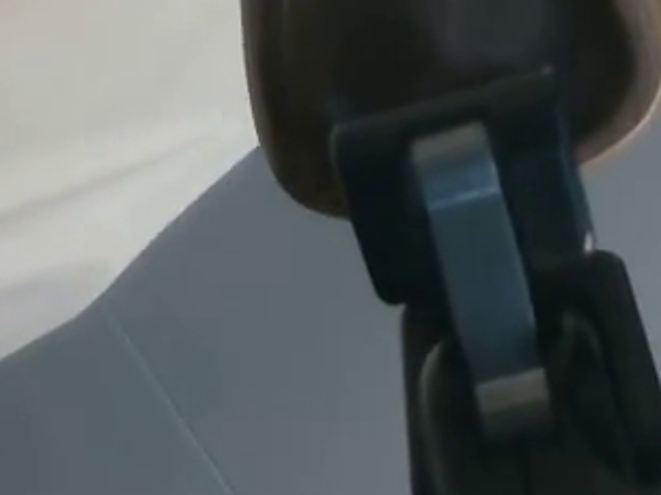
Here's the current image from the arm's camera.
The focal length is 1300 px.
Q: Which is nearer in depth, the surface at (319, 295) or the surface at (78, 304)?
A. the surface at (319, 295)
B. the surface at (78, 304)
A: B
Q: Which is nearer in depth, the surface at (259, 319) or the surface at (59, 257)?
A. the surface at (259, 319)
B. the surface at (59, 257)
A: B
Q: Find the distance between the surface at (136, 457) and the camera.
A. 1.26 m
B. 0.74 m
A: A
